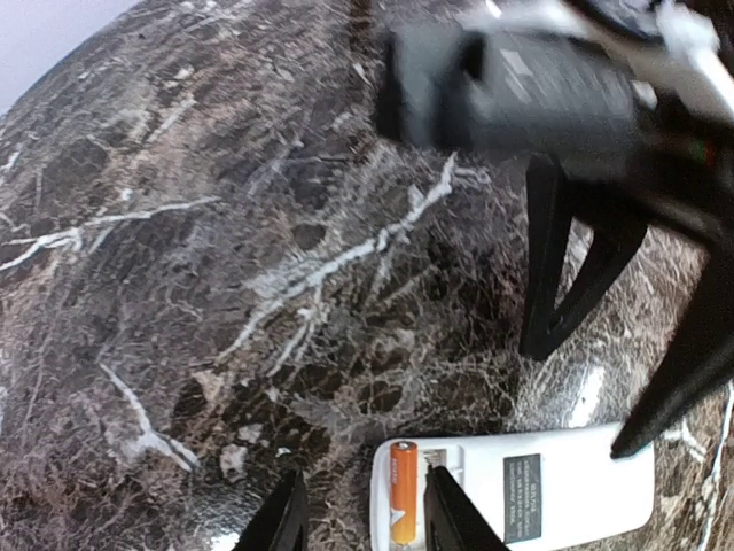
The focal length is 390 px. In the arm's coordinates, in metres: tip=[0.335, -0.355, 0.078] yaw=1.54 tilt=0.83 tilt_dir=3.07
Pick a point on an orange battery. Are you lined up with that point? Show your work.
Orange battery: pixel (404, 452)
Spot straight below the gripper: (359, 467)
Error right in the picture ≈ 0.015 m
Error up in the picture ≈ 0.007 m
Picture right, in the arm's axes = (cos(yaw), sin(yaw)) = (cos(1.54), sin(1.54)) = (0.031, 1.000)
Picture up, in the arm's axes = (-sin(yaw), cos(yaw)) = (-1.000, 0.031)
Move = error right × picture right + error up × picture up = 0.015 × (0.031, 1.000) + 0.007 × (-1.000, 0.031) = (-0.007, 0.015) m
New position = tip + move = (0.335, -0.355) + (-0.007, 0.015) = (0.328, -0.340) m
Distance to move = √((-0.007)² + 0.015²) = 0.017 m
Lined up (within 0.02 m)? 0.017 < 0.02, so yes
